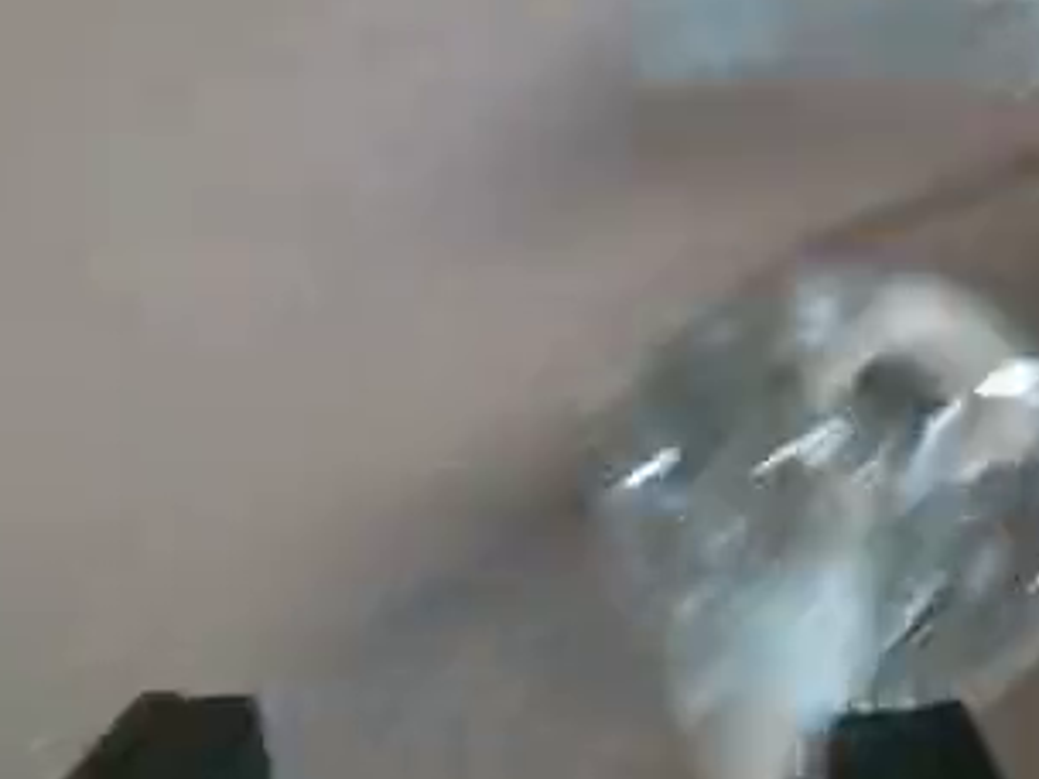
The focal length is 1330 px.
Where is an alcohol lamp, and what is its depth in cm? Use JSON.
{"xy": [856, 507], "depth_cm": 26.0}
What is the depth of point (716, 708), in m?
0.273
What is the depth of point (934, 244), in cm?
24.9
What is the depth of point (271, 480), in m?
0.274
